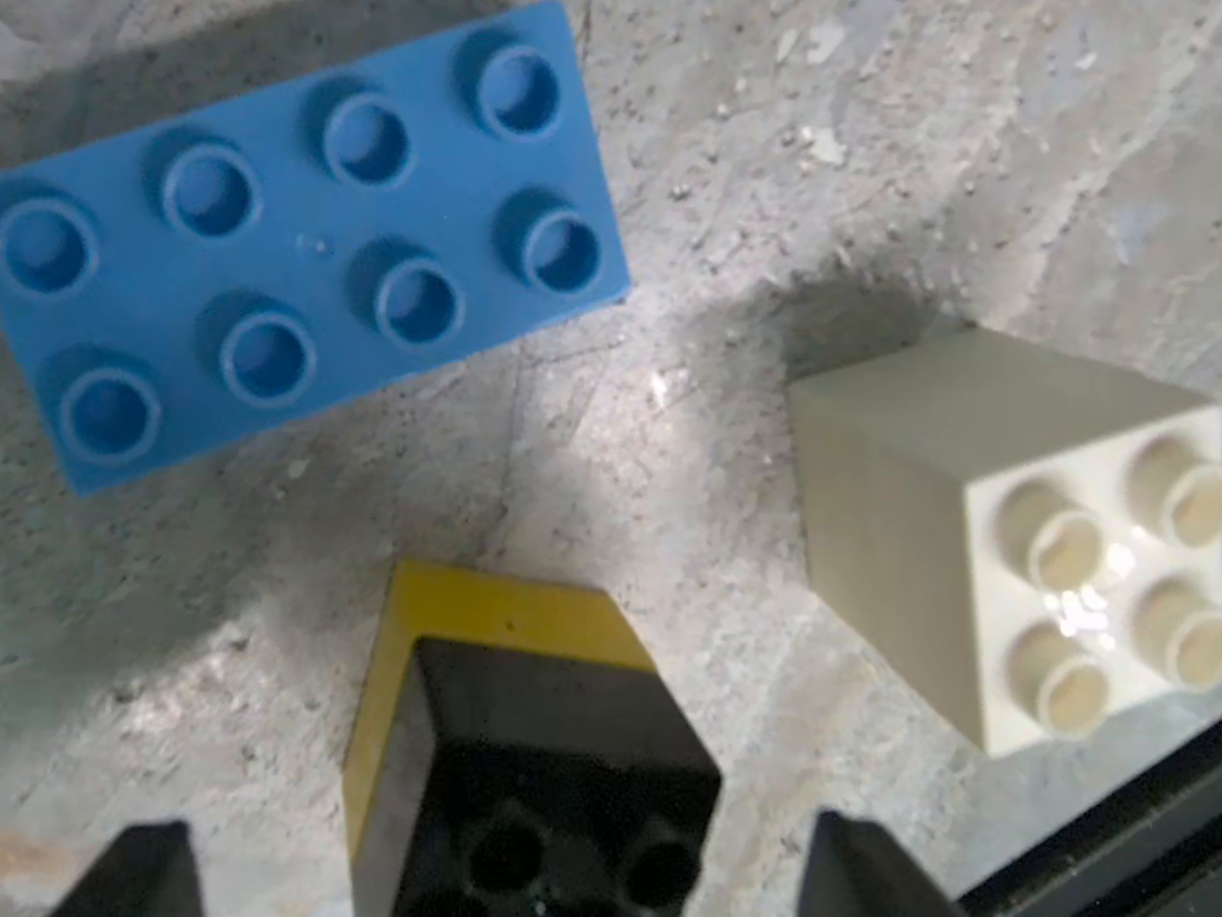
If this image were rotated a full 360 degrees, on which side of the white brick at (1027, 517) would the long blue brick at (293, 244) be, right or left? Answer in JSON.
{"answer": "left"}
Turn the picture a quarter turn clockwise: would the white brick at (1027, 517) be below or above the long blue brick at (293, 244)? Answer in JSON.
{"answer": "below"}
